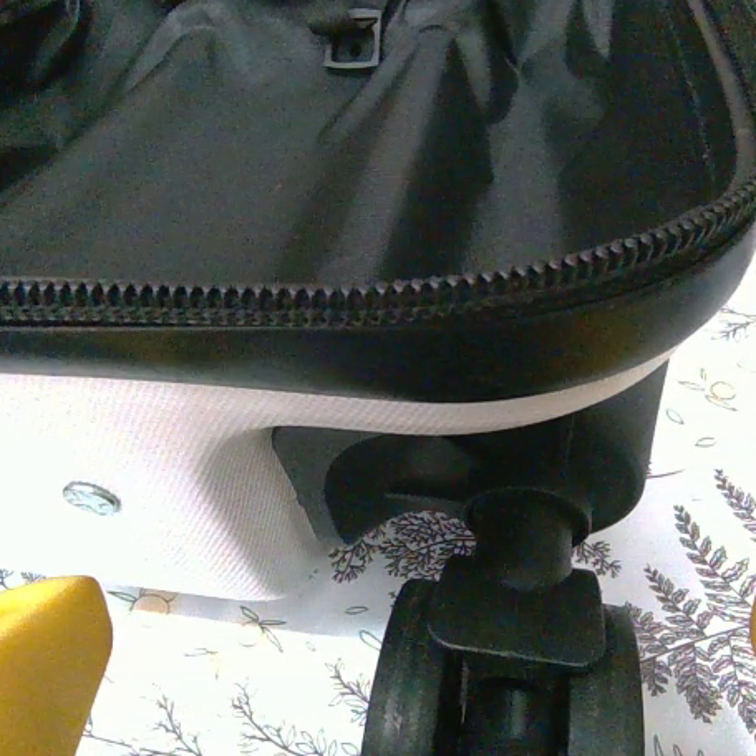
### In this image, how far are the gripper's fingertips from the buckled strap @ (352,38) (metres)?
0.309 m

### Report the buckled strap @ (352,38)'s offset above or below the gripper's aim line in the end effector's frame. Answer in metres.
0.080 m up

